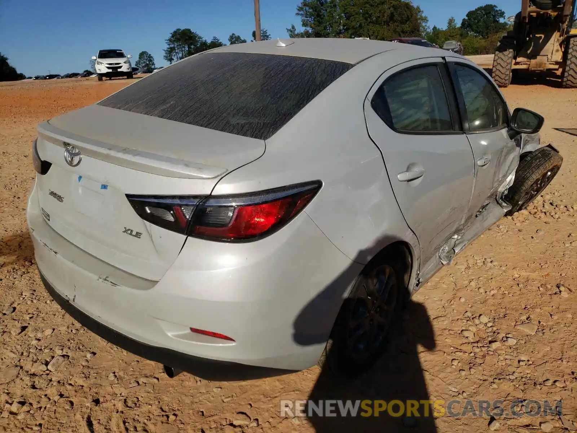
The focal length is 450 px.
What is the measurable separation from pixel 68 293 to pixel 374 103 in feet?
5.56

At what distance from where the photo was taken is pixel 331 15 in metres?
53.3

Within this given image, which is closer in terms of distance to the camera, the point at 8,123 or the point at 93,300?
the point at 93,300

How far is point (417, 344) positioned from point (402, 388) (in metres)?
0.39

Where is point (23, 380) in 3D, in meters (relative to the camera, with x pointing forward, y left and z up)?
(2.38, 1.40, -0.86)

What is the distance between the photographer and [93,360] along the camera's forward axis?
2525 mm

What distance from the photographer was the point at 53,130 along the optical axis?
2.13 metres

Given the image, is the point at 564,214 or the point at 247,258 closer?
the point at 247,258

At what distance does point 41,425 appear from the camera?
83.0 inches

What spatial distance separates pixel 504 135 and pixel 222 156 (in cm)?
245

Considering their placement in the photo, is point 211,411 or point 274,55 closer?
point 211,411

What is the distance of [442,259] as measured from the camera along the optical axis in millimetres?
2943

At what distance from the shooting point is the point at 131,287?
1.78 m

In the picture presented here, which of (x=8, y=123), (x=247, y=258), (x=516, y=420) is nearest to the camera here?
(x=247, y=258)

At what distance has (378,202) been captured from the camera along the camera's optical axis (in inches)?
80.7

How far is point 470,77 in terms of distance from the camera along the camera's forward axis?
314cm

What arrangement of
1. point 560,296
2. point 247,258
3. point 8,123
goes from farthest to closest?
1. point 8,123
2. point 560,296
3. point 247,258

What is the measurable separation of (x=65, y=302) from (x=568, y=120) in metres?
9.90

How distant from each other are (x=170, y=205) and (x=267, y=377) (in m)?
0.91

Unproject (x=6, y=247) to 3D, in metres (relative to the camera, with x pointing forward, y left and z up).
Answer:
(3.78, 2.36, -0.26)

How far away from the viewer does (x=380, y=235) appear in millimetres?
2059

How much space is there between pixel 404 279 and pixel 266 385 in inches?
37.1

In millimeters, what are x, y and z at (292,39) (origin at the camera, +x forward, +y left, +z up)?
(2914, -24, 1141)
